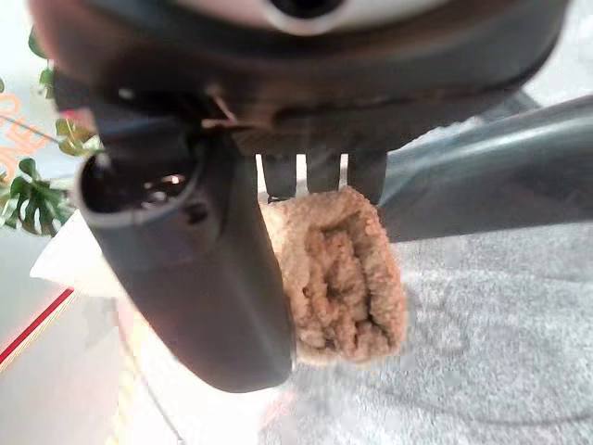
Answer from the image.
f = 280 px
(1) Estimate how far the spot at (290, 332) lies from the spot at (409, 27) in the physical scene. Answer in a sentence.
Solution: The straight-line distance between the spot at (409, 27) and the spot at (290, 332) is 76 mm.
(2) Estimate how far the spot at (336, 329) lies from the spot at (268, 253) in the physical scene. Answer in a sentence.
Solution: The straight-line distance between the spot at (268, 253) and the spot at (336, 329) is 35 mm.
(3) Estimate how far the spot at (128, 100) lies from the spot at (225, 346) in the physical scene. Answer in a sentence.
Solution: The straight-line distance between the spot at (225, 346) and the spot at (128, 100) is 58 mm.
(4) What's the distance to the spot at (409, 27) from the camera position? Answer in a sentence.
Solution: As far as I can tell, the spot at (409, 27) is 40 mm from the camera.
